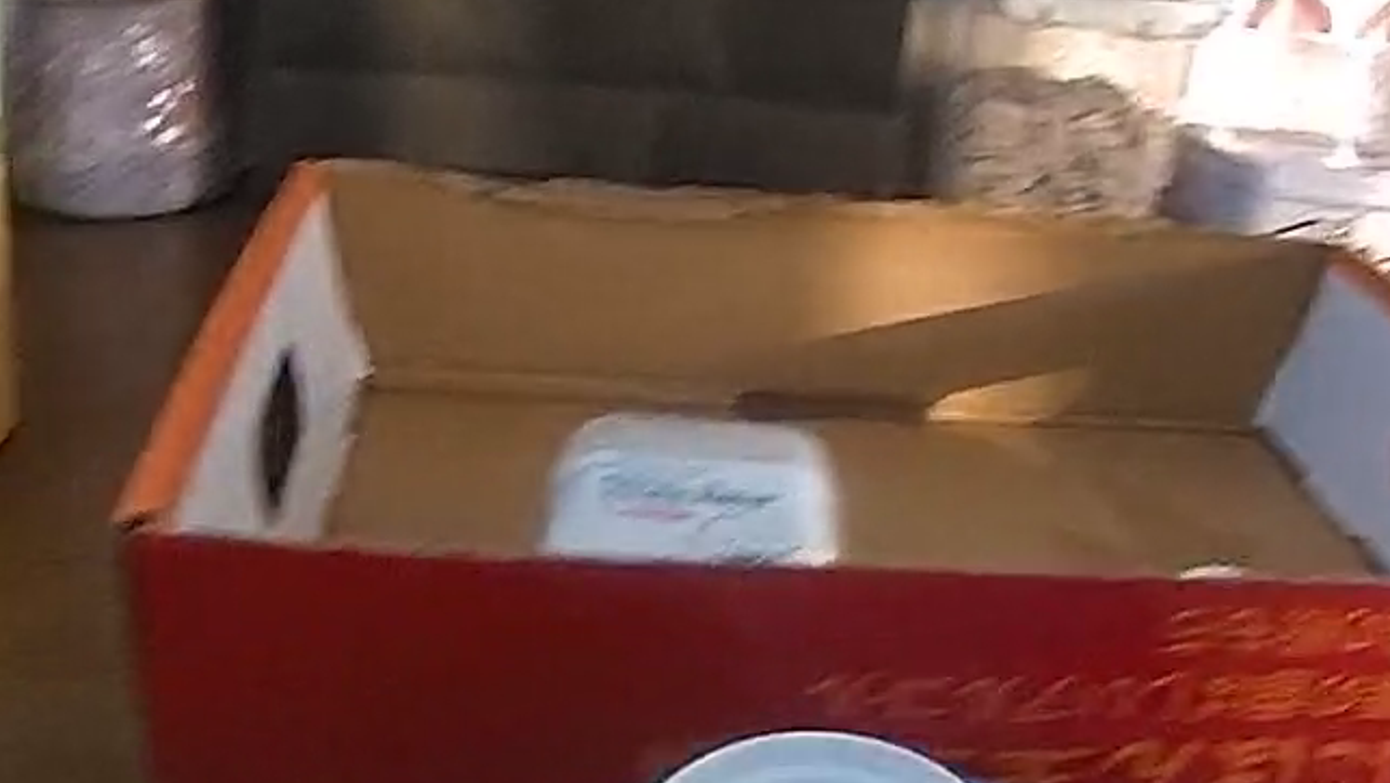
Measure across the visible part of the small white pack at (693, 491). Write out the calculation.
Real size: about 6.3 cm
Edge pixels: (550, 485), (837, 497)
Apparent size = sqrt((837 - 550)^2 + (497 - 485)^2) = 287 px
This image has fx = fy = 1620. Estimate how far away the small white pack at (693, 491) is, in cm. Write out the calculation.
Depth = focal length * real size / apparent size = 1620 * 6.3 / 287 = 35.6 cm
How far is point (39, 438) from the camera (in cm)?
43.0
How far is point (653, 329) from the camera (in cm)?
48.6
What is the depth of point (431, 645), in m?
0.264
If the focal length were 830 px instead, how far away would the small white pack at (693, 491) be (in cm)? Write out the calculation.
Depth = focal length * real size / apparent size = 830 * 6.3 / 287 = 18.2 cm
